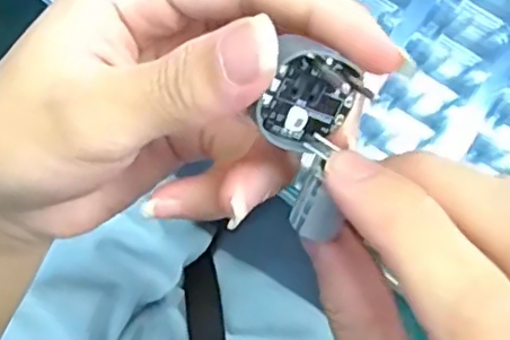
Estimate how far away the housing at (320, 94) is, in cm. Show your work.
Endpoints: (331, 49), (295, 153)
Physical size ≈ 2.7 cm
Size in pixels = √((331 − 295)² + (153 − 49)²) = 110 px
Focal length ≈ 650 px
Depth = focal length × physical size / size in pixels = 650 × 2.7 / 110 = 16.0 cm
